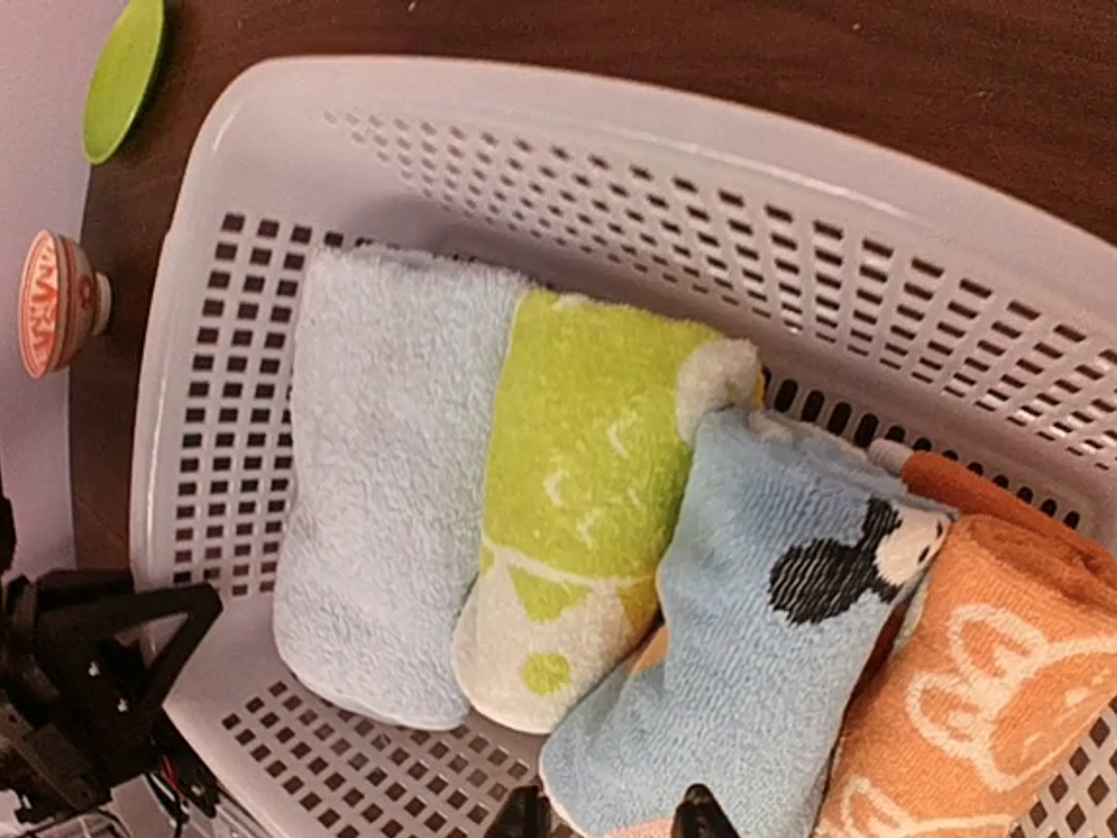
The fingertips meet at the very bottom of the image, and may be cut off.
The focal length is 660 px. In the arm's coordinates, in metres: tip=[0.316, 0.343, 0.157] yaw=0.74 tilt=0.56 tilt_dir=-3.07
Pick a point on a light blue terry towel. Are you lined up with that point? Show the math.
Light blue terry towel: pixel (797, 542)
Spot straight below the gripper: (720, 679)
Offset right in the picture ≈ 0.016 m
Offset up in the picture ≈ 0.033 m
Picture right, in the arm's axes = (cos(yaw), sin(yaw)) = (cos(0.74), sin(0.74)) = (0.738, 0.674)
Picture up, in the arm's axes = (-sin(yaw), cos(yaw)) = (-0.674, 0.738)
Move = offset right × picture right + offset up × picture up = 0.016 × (0.738, 0.674) + 0.033 × (-0.674, 0.738) = (-0.010, 0.035) m
Goal = tip + move = (0.316, 0.343) + (-0.010, 0.035) = (0.306, 0.378) m
Distance to move = √((-0.010)² + 0.035²) = 0.036 m
Lined up (within 0.02 m)? 0.036 ≥ 0.02, so no
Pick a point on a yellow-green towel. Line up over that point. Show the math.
Yellow-green towel: pixel (609, 386)
Spot straight below the gripper: (720, 679)
Offset right in the picture ≈ -0.034 m
Offset up in the picture ≈ 0.068 m
Picture right, in the arm's axes = (cos(yaw), sin(yaw)) = (cos(0.74), sin(0.74)) = (0.738, 0.674)
Picture up, in the arm's axes = (-sin(yaw), cos(yaw)) = (-0.674, 0.738)
Move = offset right × picture right + offset up × picture up = -0.034 × (0.738, 0.674) + 0.068 × (-0.674, 0.738) = (-0.071, 0.027) m
Goal = tip + move = (0.316, 0.343) + (-0.071, 0.027) = (0.245, 0.370) m
Distance to move = √((-0.071)² + 0.027²) = 0.076 m
Lined up before moving (within 0.02 m)? 0.076 ≥ 0.02, so no
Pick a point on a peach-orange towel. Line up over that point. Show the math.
Peach-orange towel: pixel (1036, 629)
Spot straight below the gripper: (720, 679)
Offset right in the picture ≈ 0.072 m
Offset up in the picture ≈ 0.012 m
Picture right, in the arm's axes = (cos(yaw), sin(yaw)) = (cos(0.74), sin(0.74)) = (0.738, 0.674)
Picture up, in the arm's axes = (-sin(yaw), cos(yaw)) = (-0.674, 0.738)
Move = offset right × picture right + offset up × picture up = 0.072 × (0.738, 0.674) + 0.012 × (-0.674, 0.738) = (0.045, 0.057) m
Goal = tip + move = (0.316, 0.343) + (0.045, 0.057) = (0.361, 0.400) m
Distance to move = √(0.045² + 0.057²) = 0.073 m
Lined up before moving (within 0.02 m)? 0.073 ≥ 0.02, so no
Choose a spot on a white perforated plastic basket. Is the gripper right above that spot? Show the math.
White perforated plastic basket: pixel (920, 309)
Spot straight below the gripper: (720, 679)
Offset right in the picture ≈ 0.044 m
Offset up in the picture ≈ 0.083 m
Picture right, in the arm's axes = (cos(yaw), sin(yaw)) = (cos(0.74), sin(0.74)) = (0.738, 0.674)
Picture up, in the arm's axes = (-sin(yaw), cos(yaw)) = (-0.674, 0.738)
Move = offset right × picture right + offset up × picture up = 0.044 × (0.738, 0.674) + 0.083 × (-0.674, 0.738) = (-0.023, 0.091) m
Goal = tip + move = (0.316, 0.343) + (-0.023, 0.091) = (0.293, 0.434) m
Distance to move = √((-0.023)² + 0.091²) = 0.094 m
Lined up (within 0.02 m)? 0.094 ≥ 0.02, so no
